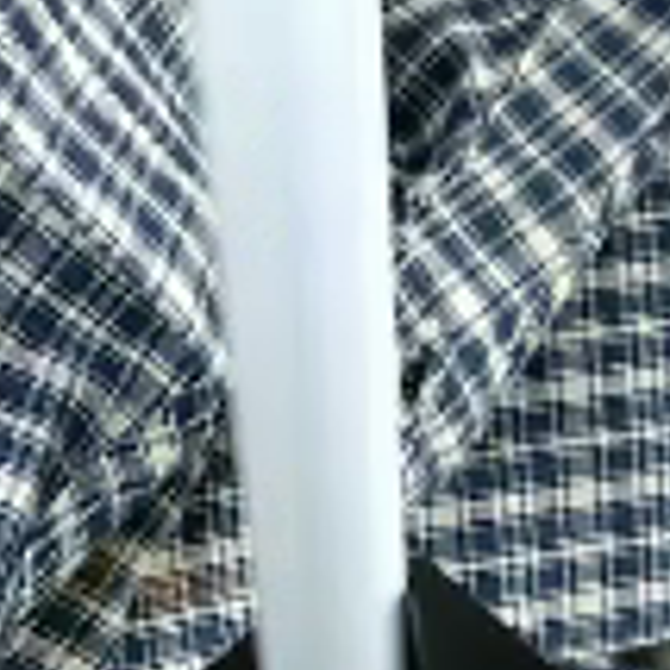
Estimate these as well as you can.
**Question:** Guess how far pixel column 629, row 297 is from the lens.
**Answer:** About 0.288 m

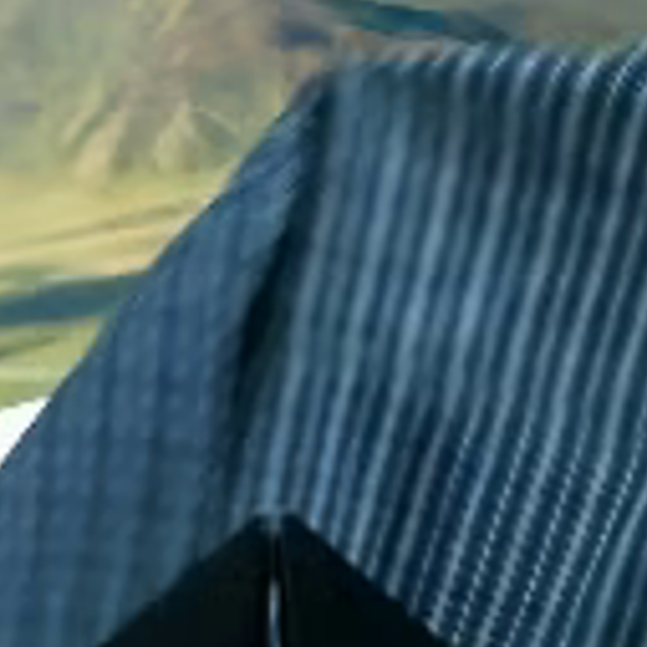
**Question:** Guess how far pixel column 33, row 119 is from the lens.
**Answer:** About 0.755 m

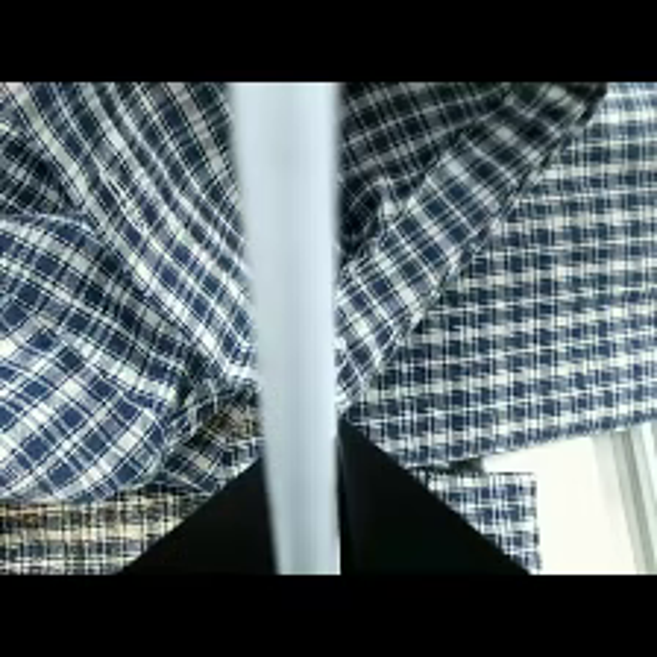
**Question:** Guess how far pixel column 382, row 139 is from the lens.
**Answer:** About 0.264 m

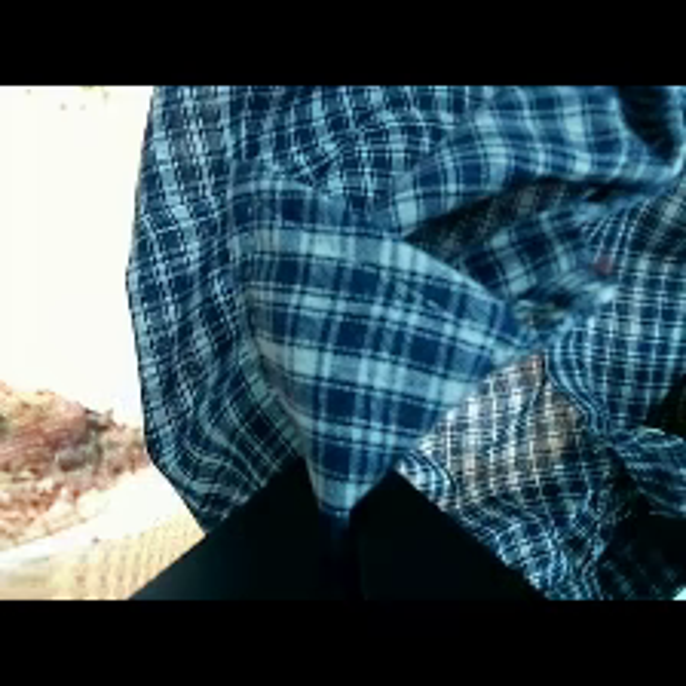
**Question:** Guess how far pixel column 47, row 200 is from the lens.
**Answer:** About 0.223 m

